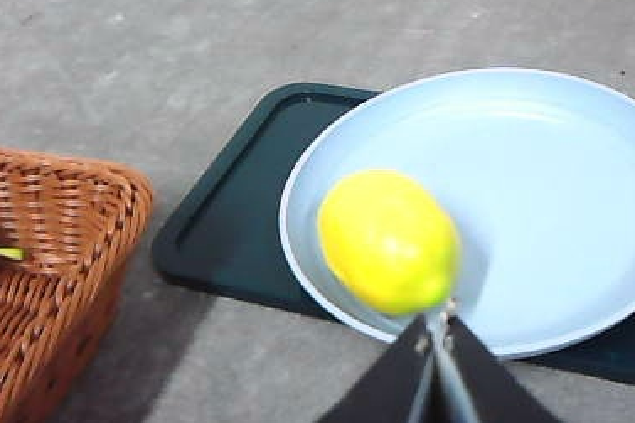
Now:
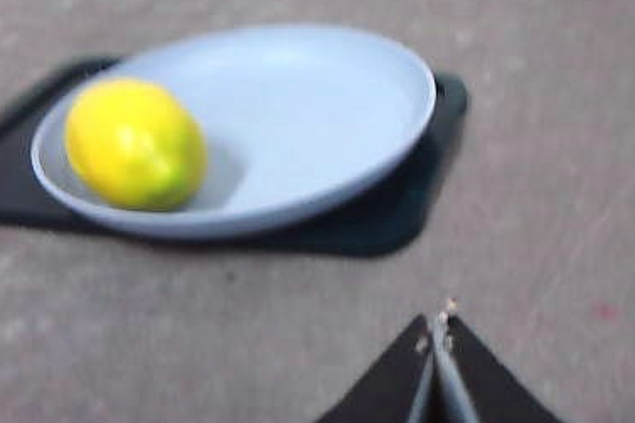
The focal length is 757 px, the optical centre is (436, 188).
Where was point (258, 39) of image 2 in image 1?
[479, 84]
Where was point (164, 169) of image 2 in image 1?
[432, 288]
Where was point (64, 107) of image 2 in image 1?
[299, 173]
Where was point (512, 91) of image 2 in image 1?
out of view
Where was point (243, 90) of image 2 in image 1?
[467, 144]
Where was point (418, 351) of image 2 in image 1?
on the gripper
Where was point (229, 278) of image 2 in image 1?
hidden
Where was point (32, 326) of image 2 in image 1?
out of view
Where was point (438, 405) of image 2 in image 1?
on the gripper
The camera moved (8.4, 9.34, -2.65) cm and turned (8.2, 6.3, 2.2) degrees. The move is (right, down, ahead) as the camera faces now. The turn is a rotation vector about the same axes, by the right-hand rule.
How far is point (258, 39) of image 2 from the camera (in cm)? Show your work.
Match in image 1: (479, 84)
Lens distortion: small
With the camera's turn undone = (479, 84) rotated by (-8.2, -6.3, -2.2) degrees = (394, 193)
Shift in y = 193 − 39 = 154 px
Pixels from centre = 193 − 188 = 5 px
Depth = (focal length × move down − pixels from centre × move ahead) / shift = (757 × 9.34 − 5 × (-2.65)) / 154 = (7070.38 − (-13.25)) / 154 = 7083.63 / 154 = 46.0 cm
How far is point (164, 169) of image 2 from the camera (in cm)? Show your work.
Match in image 1: (432, 288)
Lens distortion: small
With the camera's turn undone = (432, 288) rotated by (-8.2, -6.3, -2.2) degrees = (353, 404)
Shift in y = 404 − 169 = 235 px
Pixels from centre = 404 − 188 = 216 px
Depth = (focal length × move down − pixels from centre × move ahead) / shift = (757 × 9.34 − 216 × (-2.65)) / 235 = (7070.38 − (-572.4)) / 235 = 7642.78 / 235 = 32.5 cm
